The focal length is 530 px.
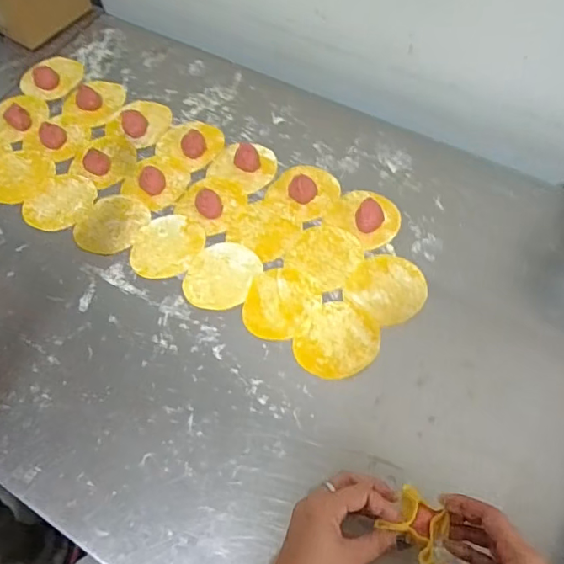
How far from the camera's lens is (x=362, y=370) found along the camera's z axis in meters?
0.546

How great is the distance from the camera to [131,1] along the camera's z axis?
32.97 inches

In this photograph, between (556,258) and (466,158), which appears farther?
(466,158)

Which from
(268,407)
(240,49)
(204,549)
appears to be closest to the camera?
(204,549)

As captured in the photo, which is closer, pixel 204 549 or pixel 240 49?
pixel 204 549

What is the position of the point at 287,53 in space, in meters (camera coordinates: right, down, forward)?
(0.008, -0.313, 0.733)

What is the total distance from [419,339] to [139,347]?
29.8cm

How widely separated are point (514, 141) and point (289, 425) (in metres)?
0.440

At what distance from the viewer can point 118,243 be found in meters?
0.634

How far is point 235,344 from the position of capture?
1.861ft

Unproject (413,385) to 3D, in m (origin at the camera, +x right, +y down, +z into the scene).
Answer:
(0.132, 0.104, 0.537)

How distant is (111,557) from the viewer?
474mm

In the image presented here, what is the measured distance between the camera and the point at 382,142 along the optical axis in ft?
2.288

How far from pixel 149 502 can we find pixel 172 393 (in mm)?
104

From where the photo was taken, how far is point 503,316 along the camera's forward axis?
58.1 centimetres

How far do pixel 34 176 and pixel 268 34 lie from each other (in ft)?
1.203

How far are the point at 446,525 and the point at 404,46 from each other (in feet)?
1.760

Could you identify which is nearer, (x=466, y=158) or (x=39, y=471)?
(x=39, y=471)

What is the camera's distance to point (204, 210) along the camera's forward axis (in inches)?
25.41

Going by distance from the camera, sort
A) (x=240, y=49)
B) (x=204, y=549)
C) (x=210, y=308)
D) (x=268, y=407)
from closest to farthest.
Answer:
1. (x=204, y=549)
2. (x=268, y=407)
3. (x=210, y=308)
4. (x=240, y=49)

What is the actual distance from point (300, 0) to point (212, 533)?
637 millimetres

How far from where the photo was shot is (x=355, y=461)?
50.5 centimetres

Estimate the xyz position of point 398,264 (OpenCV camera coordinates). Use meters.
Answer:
(0.132, -0.019, 0.603)
